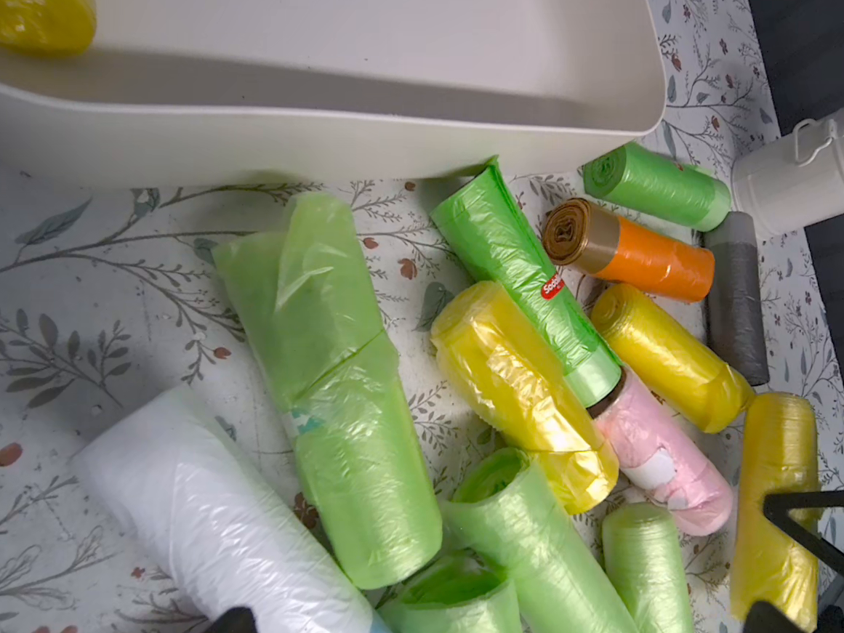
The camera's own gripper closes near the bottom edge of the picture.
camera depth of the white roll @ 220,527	17.0 cm.
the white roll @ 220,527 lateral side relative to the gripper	Left.
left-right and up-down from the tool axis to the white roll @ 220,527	Left 9.5 cm, down 4.0 cm.
